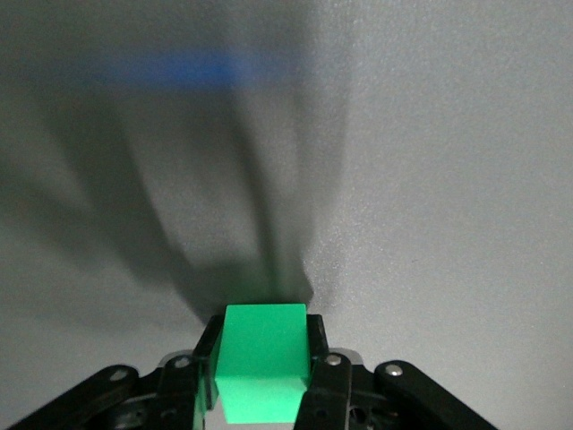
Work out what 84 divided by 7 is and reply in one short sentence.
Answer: 84 divided by 7 is 12.
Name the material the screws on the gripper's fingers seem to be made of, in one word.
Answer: Metal
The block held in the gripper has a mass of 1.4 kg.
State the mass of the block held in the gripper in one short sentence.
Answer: The block has a mass of 1.4 kg.
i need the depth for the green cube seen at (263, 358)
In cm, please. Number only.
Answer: 13.3
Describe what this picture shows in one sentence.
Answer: A black robotic gripper holds a bright green block between its fingers over a plain grey surface marked by dark shadows and a faint blue streak of light.
